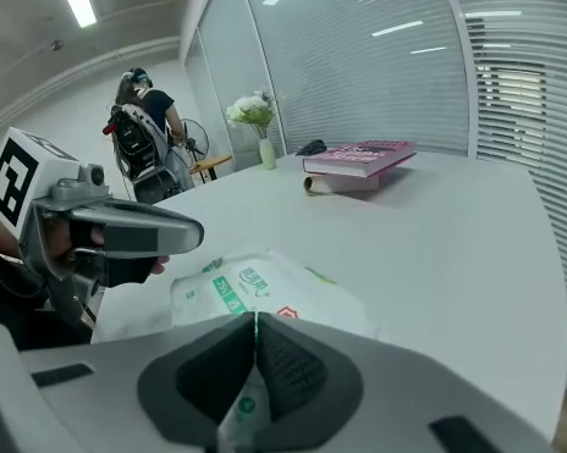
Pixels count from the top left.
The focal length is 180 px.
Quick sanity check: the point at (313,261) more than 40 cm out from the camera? nope
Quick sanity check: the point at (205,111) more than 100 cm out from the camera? yep
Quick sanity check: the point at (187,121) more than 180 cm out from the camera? yep
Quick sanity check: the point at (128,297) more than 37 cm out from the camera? nope
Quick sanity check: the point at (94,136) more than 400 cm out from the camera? nope
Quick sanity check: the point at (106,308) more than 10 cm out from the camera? yep
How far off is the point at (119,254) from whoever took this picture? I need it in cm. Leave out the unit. 10.5
